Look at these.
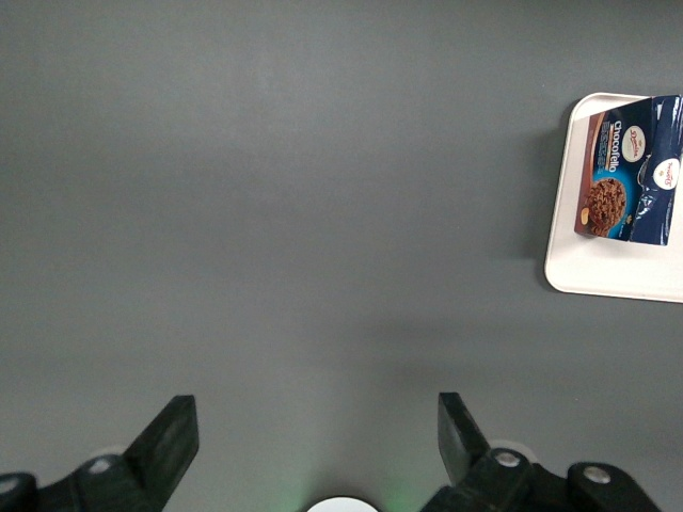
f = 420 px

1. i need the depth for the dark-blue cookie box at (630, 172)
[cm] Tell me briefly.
Depth: 41.6cm.
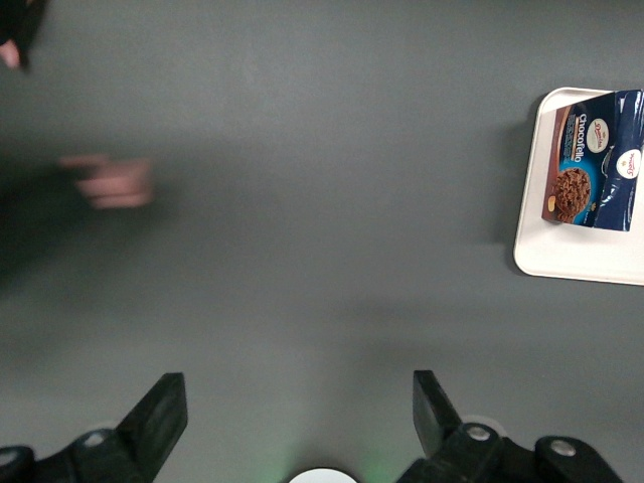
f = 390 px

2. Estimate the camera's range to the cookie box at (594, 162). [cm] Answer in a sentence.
That's 42.7cm.
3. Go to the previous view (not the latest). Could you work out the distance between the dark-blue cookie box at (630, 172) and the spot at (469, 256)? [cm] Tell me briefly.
Best guess: 19.9cm.
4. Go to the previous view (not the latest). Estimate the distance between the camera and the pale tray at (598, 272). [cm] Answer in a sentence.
That's 54.6cm.
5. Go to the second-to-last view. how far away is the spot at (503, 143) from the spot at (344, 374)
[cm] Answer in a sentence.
That's roughly 37.3cm.
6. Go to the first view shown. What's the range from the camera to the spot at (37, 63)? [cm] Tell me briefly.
Roughly 49.7cm.
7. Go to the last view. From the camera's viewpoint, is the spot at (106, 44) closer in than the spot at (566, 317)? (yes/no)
Yes.
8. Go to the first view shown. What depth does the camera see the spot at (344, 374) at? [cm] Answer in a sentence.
Its depth is about 58.9cm.
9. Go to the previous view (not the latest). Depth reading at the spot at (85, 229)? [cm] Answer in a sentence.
That's 54.7cm.
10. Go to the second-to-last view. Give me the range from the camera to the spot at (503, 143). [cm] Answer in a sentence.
That's 50.7cm.
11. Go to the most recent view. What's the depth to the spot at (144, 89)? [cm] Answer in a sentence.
I'd estimate 49.1cm.
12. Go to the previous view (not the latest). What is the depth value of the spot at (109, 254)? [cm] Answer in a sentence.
It's about 55.4cm away.
